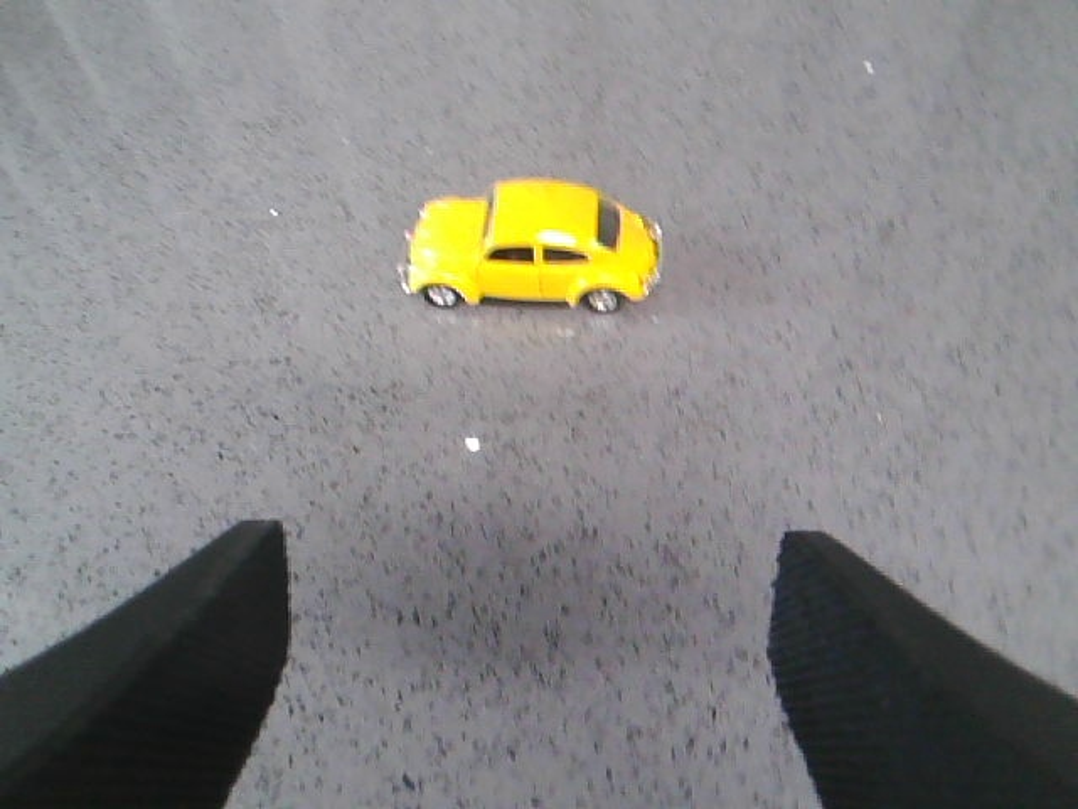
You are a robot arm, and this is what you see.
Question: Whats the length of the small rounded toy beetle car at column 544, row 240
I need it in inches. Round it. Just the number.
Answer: 4

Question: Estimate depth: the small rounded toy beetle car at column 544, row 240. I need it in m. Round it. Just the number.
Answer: 0.33

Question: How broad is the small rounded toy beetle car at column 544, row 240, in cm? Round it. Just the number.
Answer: 5

